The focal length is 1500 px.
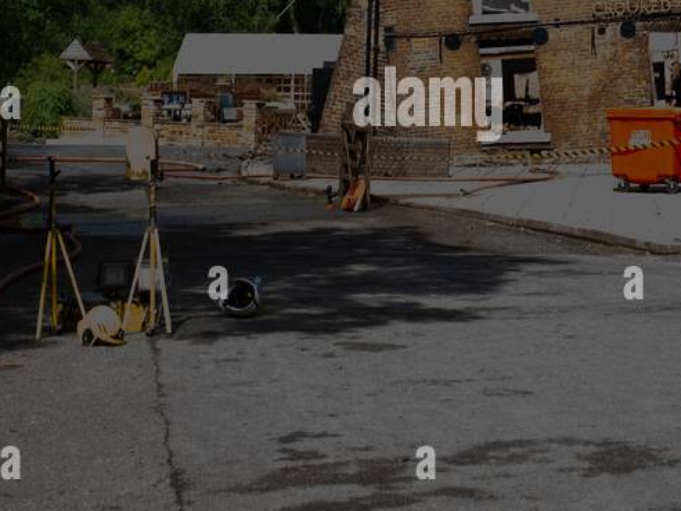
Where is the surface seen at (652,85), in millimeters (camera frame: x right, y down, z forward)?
(7892, -4298, 37418)

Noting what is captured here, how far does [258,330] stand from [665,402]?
12.9ft

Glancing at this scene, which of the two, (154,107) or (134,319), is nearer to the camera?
(134,319)

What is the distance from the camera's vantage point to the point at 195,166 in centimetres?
3705

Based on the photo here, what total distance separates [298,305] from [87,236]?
24.4ft

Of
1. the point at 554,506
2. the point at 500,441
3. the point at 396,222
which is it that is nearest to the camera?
the point at 554,506

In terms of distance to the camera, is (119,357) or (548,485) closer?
(548,485)

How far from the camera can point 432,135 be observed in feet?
126

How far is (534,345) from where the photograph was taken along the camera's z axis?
35.5 ft

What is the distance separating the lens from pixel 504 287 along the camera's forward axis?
14358 millimetres

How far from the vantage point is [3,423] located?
8.34 meters

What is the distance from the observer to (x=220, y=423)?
8.23 metres

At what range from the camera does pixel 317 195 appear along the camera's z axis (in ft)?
91.5

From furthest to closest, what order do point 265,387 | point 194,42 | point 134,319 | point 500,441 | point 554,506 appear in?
point 194,42, point 134,319, point 265,387, point 500,441, point 554,506

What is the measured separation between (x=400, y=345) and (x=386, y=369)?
3.34 feet

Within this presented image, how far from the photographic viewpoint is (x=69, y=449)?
25.0 feet

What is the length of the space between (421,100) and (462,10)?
2622 millimetres

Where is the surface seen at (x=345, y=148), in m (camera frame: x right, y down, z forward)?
(0.09, -1.84, 25.88)

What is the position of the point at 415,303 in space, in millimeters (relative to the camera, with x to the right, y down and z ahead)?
(663, 422, 13163)

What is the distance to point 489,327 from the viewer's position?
462 inches

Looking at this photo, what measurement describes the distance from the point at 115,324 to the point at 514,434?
158 inches

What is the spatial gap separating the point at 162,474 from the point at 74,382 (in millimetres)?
2641

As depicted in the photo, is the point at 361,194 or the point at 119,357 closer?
the point at 119,357
